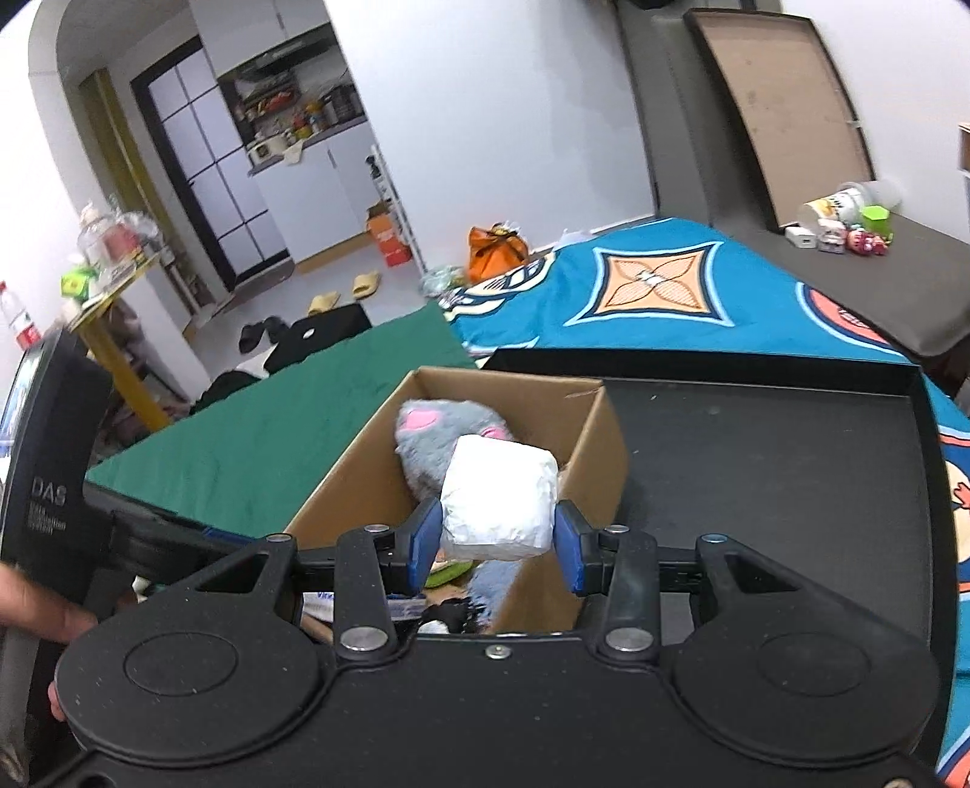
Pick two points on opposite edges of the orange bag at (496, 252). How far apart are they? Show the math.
Physical size ≈ 19.0 cm
Endpoints: (470, 256), (527, 248)
Size in the image = sqrt((527 - 470)^2 + (256 - 248)^2) = 58 px
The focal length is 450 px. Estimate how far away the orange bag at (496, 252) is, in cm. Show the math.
Depth = focal length * physical size / size in the image = 450 * 19.0 / 58 = 147.4 cm
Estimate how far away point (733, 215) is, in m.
0.649
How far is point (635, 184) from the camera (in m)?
1.552
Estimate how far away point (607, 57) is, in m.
1.224
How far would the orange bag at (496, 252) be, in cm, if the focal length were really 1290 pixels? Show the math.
Depth = focal length * physical size / size in the image = 1290 * 19.0 / 58 = 422.6 cm
